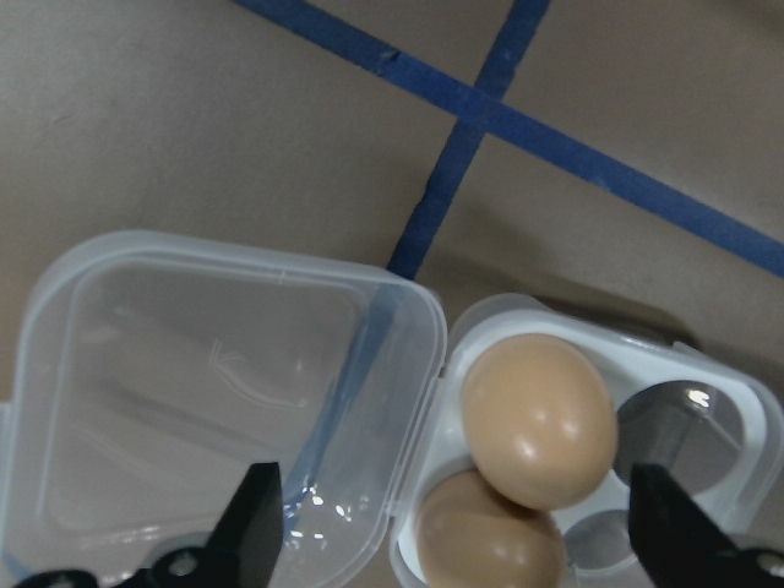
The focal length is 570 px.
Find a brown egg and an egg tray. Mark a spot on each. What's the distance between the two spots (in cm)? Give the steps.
Brown egg: pixel (540, 423), depth ≈ 14.2 cm
Egg tray: pixel (719, 441), depth ≈ 18.2 cm
Gap across the image ≈ 6.9 cm
Depth gap = 18.2 − 14.2 = 4.0 cm
Total distance = √(gap across the image² + depth gap²) = √(6.9² + 4.0²) = 8.0 cm
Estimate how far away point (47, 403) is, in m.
0.20
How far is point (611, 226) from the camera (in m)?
0.19
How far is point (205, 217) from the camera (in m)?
0.19
